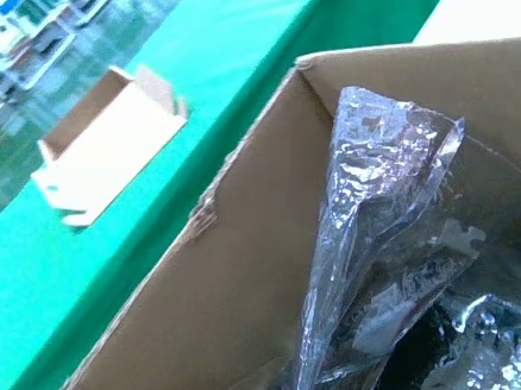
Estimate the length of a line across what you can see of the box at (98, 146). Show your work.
Actual size ~ 29.4 cm
Edges: (48, 201), (161, 80)
Size in the image = sqrt((161 - 48)**2 + (201 - 80)**2) = 166 px
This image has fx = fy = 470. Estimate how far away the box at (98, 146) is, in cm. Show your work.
Depth = focal length * actual size / size in the image = 470 * 29.4 / 166 = 83.2 cm
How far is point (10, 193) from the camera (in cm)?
400.2
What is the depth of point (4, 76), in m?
5.957
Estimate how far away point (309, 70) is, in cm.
28.4
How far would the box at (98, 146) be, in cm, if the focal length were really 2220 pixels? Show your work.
Depth = focal length * actual size / size in the image = 2220 * 29.4 / 166 = 393.2 cm
